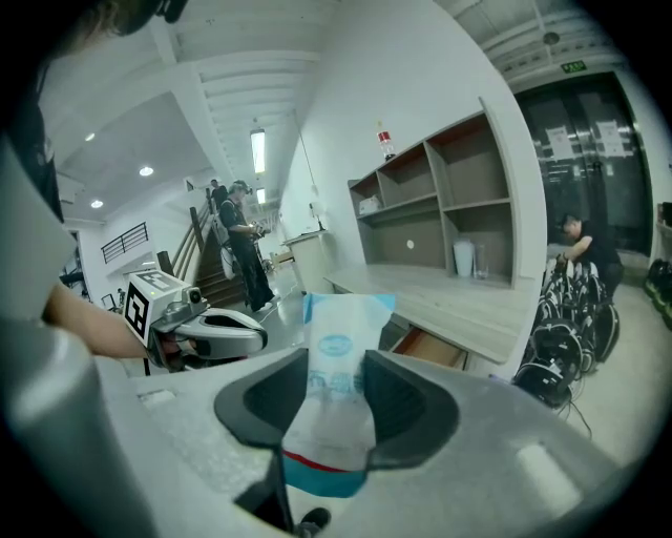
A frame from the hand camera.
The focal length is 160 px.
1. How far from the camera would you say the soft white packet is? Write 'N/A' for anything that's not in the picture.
0.102 m.
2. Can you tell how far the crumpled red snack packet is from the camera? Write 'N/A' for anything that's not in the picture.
N/A
